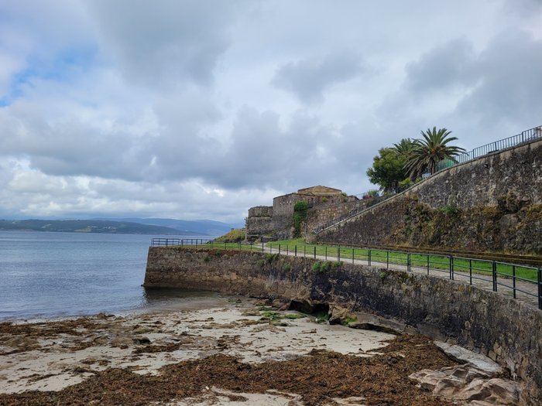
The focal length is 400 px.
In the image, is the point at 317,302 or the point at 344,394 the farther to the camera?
the point at 317,302

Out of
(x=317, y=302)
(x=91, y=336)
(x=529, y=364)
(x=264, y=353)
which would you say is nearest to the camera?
(x=529, y=364)

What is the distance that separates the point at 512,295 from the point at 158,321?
15.1 metres

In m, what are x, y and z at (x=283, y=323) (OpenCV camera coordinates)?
(0.54, 5.39, 17.81)

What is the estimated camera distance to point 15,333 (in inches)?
662

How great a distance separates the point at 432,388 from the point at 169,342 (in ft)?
30.7

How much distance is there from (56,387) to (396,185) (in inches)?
1507

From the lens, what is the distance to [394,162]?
42.5 metres

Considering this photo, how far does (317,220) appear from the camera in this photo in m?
45.1

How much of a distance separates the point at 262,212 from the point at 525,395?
1914 inches

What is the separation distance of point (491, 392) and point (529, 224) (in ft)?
41.1

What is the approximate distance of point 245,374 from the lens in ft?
34.4

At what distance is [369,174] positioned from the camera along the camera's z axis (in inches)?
1800

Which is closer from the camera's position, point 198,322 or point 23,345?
point 23,345

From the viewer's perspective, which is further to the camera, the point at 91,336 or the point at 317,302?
the point at 317,302

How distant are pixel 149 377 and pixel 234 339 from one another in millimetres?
4954

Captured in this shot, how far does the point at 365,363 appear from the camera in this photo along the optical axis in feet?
36.1

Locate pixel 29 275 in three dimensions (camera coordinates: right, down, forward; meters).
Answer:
(-25.27, 7.63, 41.81)

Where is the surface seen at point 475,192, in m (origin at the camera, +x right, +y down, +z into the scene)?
(11.22, -0.60, 21.94)

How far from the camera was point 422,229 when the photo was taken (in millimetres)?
25484

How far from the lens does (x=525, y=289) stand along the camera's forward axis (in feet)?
35.9

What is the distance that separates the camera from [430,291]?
13.5 metres

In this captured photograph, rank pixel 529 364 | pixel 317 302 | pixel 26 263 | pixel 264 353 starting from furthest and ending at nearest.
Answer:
pixel 26 263
pixel 317 302
pixel 264 353
pixel 529 364
